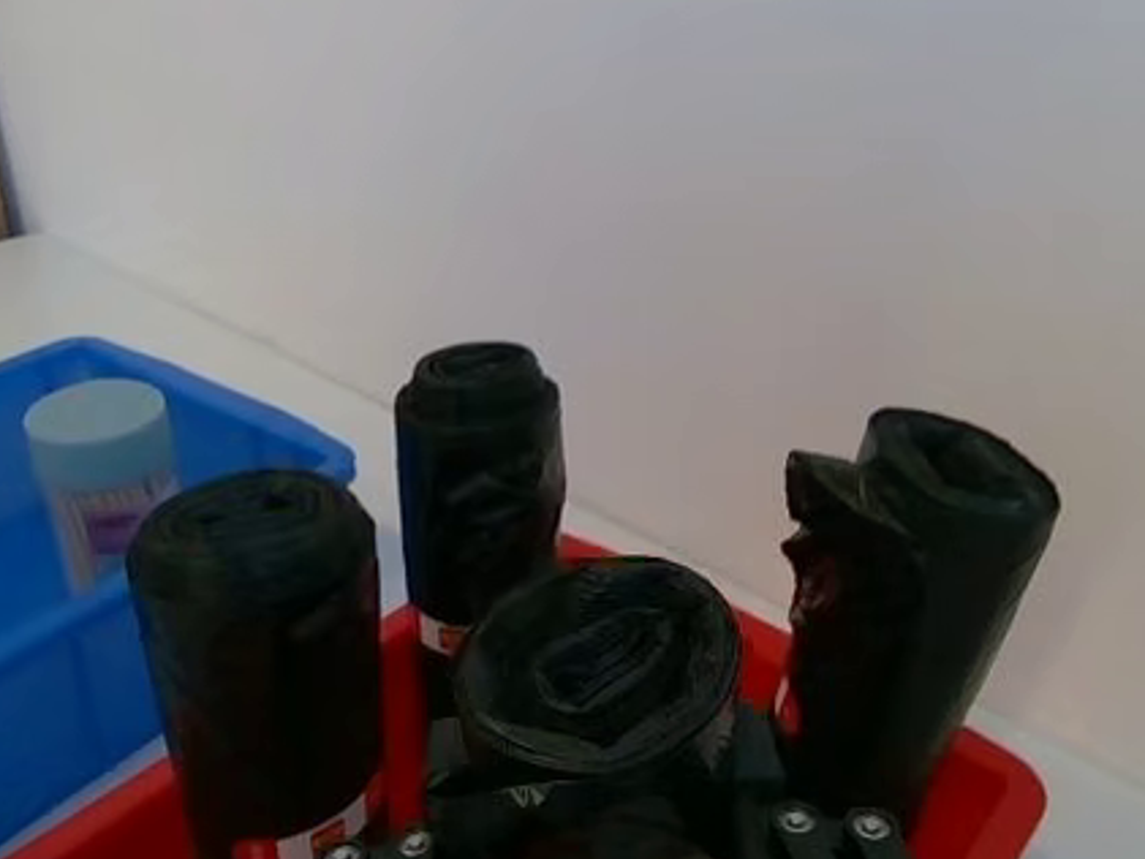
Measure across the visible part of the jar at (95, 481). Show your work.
True span ≈ 4.7 cm
Edges: (45, 498), (174, 455)
Apparent span = √((174 - 45)² + (498 - 455)²) = 136 px
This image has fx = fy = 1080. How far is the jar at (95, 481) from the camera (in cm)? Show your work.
Depth = focal length × true span / apparent span = 1080 × 4.7 / 136 = 37.3 cm
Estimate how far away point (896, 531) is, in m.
0.214
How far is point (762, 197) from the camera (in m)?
0.382
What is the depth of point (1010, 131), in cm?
31.6
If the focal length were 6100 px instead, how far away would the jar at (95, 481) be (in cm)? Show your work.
Depth = focal length × true span / apparent span = 6100 × 4.7 / 136 = 210.8 cm
